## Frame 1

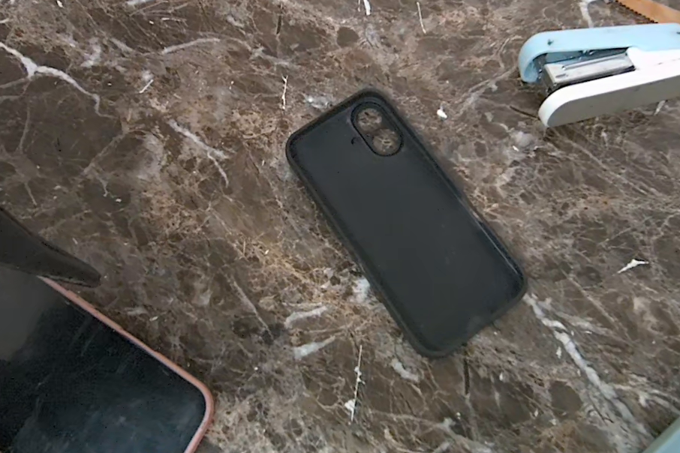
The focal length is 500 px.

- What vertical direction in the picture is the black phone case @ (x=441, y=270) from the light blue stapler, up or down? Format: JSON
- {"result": "down"}
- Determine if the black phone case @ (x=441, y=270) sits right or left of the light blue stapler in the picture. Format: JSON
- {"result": "left"}
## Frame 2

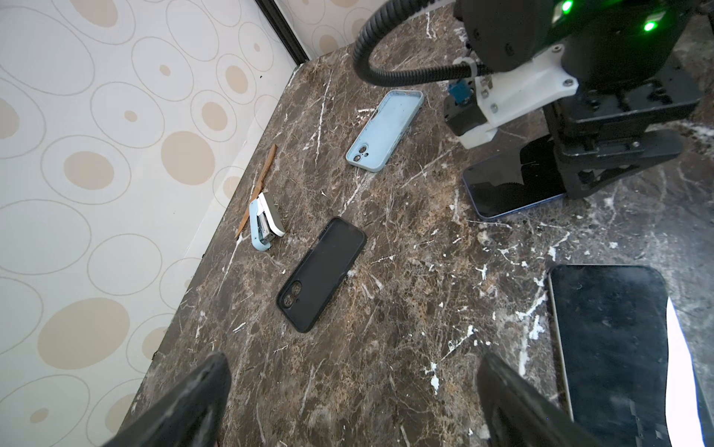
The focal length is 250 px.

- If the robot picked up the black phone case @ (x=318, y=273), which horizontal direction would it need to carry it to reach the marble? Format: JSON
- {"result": "right"}
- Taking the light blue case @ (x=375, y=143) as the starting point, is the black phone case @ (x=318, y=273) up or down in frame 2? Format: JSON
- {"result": "down"}
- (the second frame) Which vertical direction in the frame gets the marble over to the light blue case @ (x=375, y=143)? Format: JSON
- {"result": "up"}
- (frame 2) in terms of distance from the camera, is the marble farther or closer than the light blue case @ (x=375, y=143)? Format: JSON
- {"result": "closer"}
